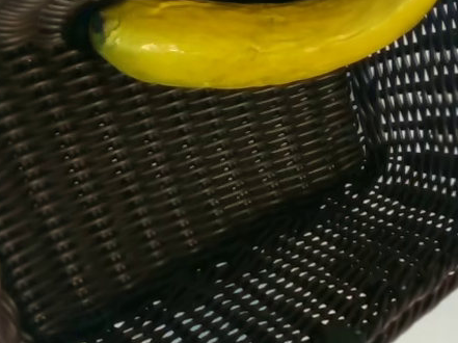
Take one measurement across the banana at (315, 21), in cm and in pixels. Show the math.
Actual size ≈ 13.3 cm
Edges: (105, 58), (436, 1)
Apparent size = √((436 − 105)² + (58 − 1)²) = 336 px
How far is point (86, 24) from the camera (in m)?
0.191
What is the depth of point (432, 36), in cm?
23.5
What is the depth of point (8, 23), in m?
0.171
